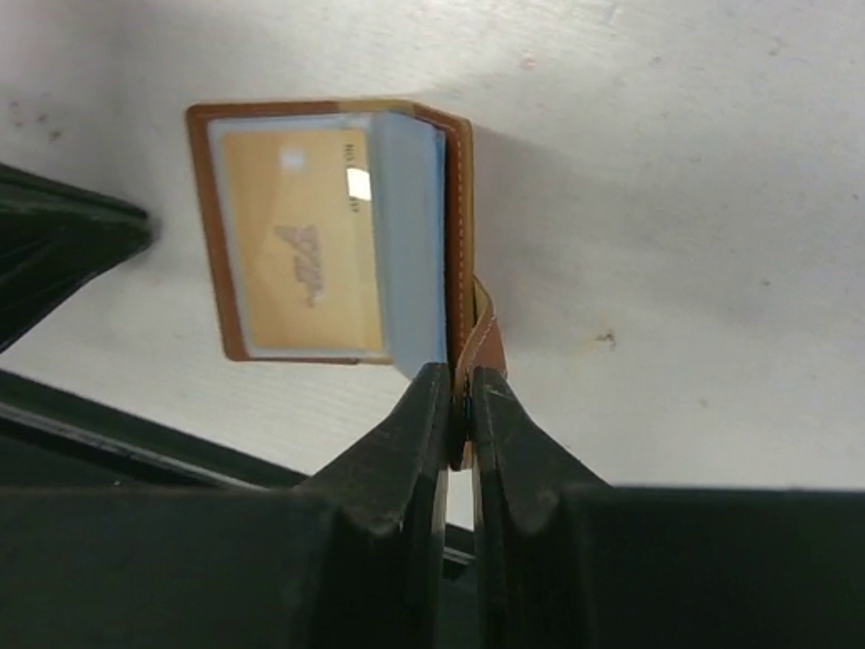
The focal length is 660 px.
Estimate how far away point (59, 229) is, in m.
0.22
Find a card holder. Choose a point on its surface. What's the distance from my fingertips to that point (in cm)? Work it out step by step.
Where the fingertips would meet: pixel (460, 378), depth ≈ 14.9 cm
Card holder: pixel (337, 276), depth ≈ 24.9 cm
Forward = object depth - fingertip depth = 24.9 - 14.9 = 10.0 cm
Right of the fingertips ≈ -4.8 cm
Down from the fingertips ≈ -2.6 cm
Straight-line distance = √(forward² + right² + down²) = √(10.0² + (-4.8)² + (-2.6)²) = 11.4 cm
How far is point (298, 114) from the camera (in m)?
0.24
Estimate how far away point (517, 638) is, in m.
0.06
